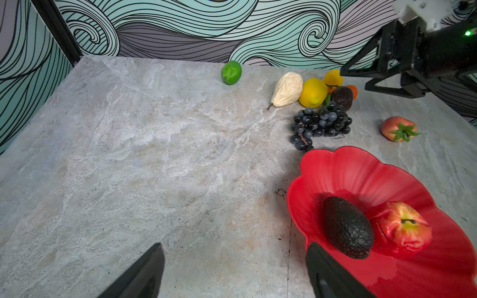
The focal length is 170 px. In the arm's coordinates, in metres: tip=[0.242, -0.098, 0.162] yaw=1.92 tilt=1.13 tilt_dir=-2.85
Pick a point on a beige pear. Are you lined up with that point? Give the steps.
Beige pear: pixel (289, 87)
Where the gripper would land if lowered straight down: (221, 271)
Error right in the picture ~ 0.150 m
Error up in the picture ~ 0.354 m
Picture right, in the arm's axes = (cos(yaw), sin(yaw)) = (cos(1.92), sin(1.92)) = (-0.342, 0.940)
Picture up, in the arm's axes = (-sin(yaw), cos(yaw)) = (-0.940, -0.342)
Move = error right * picture right + error up * picture up = 0.150 * (-0.342, 0.940) + 0.354 * (-0.940, -0.342) = (-0.384, 0.020) m
Goal = tip + move = (0.242, -0.098) + (-0.384, 0.020) = (-0.142, -0.078) m
Distance to move = sqrt((-0.384)**2 + 0.020**2) = 0.385 m
Lined up (within 0.02 m)? 0.385 >= 0.02, so no
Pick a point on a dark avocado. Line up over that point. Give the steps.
Dark avocado: pixel (348, 228)
Where the gripper would land if lowered straight down: (221, 271)
Error right in the picture ~ 0.165 m
Error up in the picture ~ 0.041 m
Picture right, in the arm's axes = (cos(yaw), sin(yaw)) = (cos(1.92), sin(1.92)) = (-0.342, 0.940)
Picture up, in the arm's axes = (-sin(yaw), cos(yaw)) = (-0.940, -0.342)
Move = error right * picture right + error up * picture up = 0.165 * (-0.342, 0.940) + 0.041 * (-0.940, -0.342) = (-0.095, 0.141) m
Goal = tip + move = (0.242, -0.098) + (-0.095, 0.141) = (0.147, 0.043) m
Distance to move = sqrt((-0.095)**2 + 0.141**2) = 0.170 m
Lined up before the move (within 0.02 m)? 0.170 >= 0.02, so no
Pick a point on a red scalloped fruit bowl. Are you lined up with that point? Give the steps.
Red scalloped fruit bowl: pixel (346, 173)
Where the gripper would land if lowered straight down: (221, 271)
Error right in the picture ~ 0.226 m
Error up in the picture ~ 0.140 m
Picture right, in the arm's axes = (cos(yaw), sin(yaw)) = (cos(1.92), sin(1.92)) = (-0.342, 0.940)
Picture up, in the arm's axes = (-sin(yaw), cos(yaw)) = (-0.940, -0.342)
Move = error right * picture right + error up * picture up = 0.226 * (-0.342, 0.940) + 0.140 * (-0.940, -0.342) = (-0.209, 0.165) m
Goal = tip + move = (0.242, -0.098) + (-0.209, 0.165) = (0.033, 0.067) m
Distance to move = sqrt((-0.209)**2 + 0.165**2) = 0.266 m
Lined up (within 0.02 m)? 0.266 >= 0.02, so no
